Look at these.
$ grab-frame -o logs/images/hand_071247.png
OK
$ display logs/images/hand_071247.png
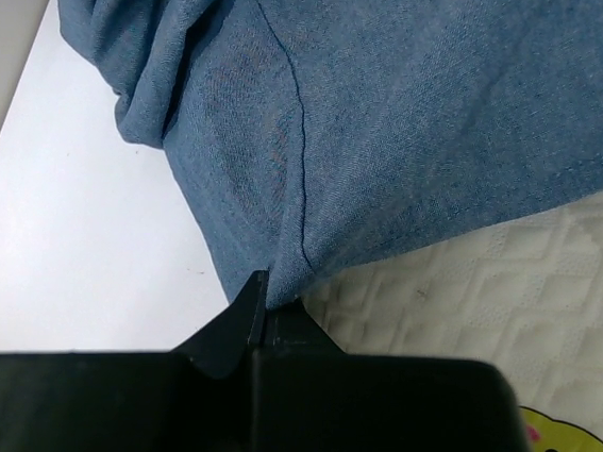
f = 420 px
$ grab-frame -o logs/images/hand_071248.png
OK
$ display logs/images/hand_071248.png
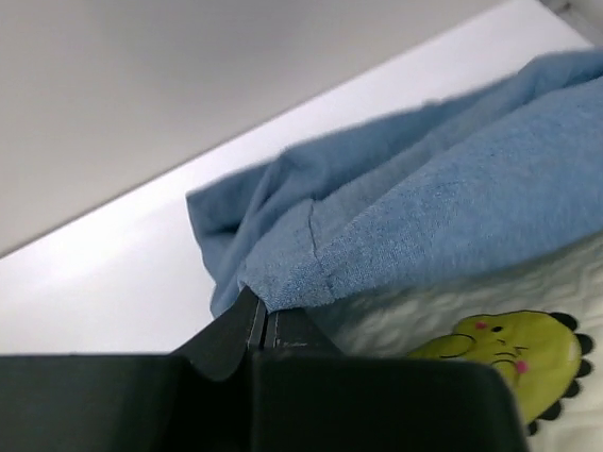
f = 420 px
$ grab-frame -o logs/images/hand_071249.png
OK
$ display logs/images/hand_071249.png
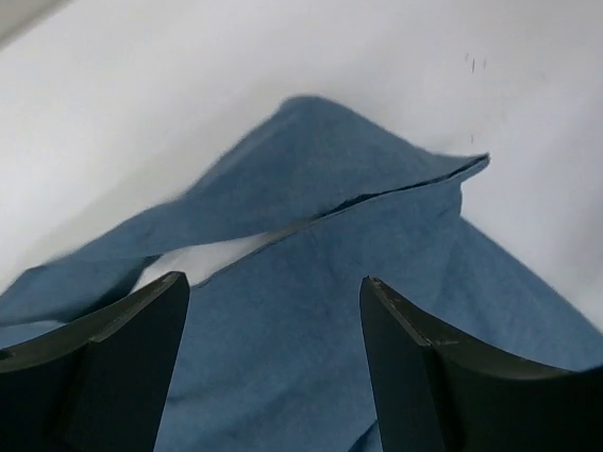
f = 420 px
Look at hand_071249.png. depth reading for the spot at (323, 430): 299 mm
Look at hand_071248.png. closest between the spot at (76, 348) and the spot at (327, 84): The spot at (76, 348)
